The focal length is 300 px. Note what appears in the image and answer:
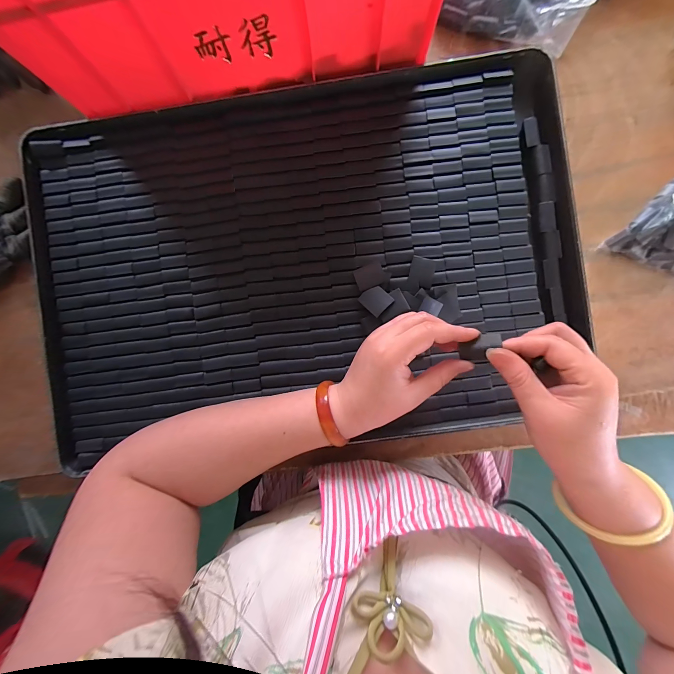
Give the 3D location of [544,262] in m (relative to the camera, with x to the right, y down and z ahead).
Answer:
(0.228, -0.082, 0.324)

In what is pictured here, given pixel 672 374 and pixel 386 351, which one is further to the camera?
pixel 672 374

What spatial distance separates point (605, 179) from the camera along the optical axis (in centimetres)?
33.3

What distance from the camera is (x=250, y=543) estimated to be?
23.6cm

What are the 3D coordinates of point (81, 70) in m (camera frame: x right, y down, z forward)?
(-0.249, -0.259, 0.287)

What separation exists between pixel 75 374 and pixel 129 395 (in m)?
0.068

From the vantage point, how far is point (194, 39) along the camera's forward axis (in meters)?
0.272

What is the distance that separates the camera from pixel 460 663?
0.184 metres

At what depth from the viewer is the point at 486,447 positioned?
0.355 m

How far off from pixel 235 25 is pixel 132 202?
0.206 metres

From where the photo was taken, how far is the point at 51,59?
10.66 inches

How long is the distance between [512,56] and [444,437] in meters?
0.426

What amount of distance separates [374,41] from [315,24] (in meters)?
0.064

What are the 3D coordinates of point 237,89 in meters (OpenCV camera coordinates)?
(-0.112, -0.277, 0.331)

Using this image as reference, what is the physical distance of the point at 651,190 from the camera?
0.323 m

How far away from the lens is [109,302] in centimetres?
33.4

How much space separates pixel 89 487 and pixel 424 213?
40.3 cm

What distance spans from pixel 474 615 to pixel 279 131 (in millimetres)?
466

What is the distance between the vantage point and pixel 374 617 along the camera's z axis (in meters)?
0.194

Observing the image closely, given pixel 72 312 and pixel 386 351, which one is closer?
pixel 386 351
